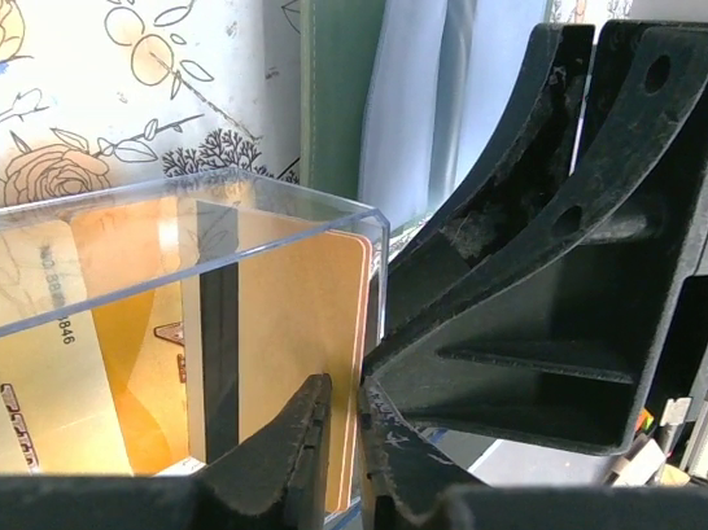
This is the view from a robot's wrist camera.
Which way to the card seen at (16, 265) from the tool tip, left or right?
Left.
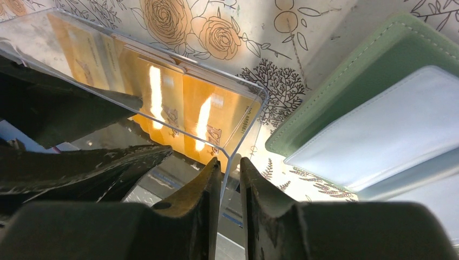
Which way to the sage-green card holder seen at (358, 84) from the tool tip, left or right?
Right.
